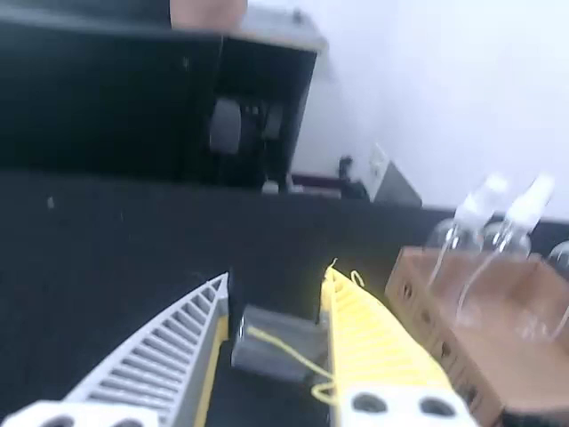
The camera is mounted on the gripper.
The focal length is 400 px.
Input: distance camera the spot at (152, 310)
a: 33.7 cm b: 15.5 cm
Output: a
Input: How much greater is the camera distance to the spot at (146, 283) than to the spot at (167, 365)?
a: 27.6 cm b: 12.9 cm
Output: a
Input: I'd like the distance from the camera to the spot at (486, 74).
a: 97.2 cm b: 190.1 cm c: 49.7 cm
Output: a
Input: Quick sanity check: the spot at (473, 48) more than 45 cm out from the camera?
a: Yes b: No
Output: a
Input: Quick one: depth of the spot at (468, 36)?
a: 103.8 cm b: 56.5 cm
Output: a
Input: how far away is the spot at (146, 283) from the spot at (486, 74)
a: 60.7 cm b: 38.5 cm c: 95.7 cm d: 150.8 cm
Output: c
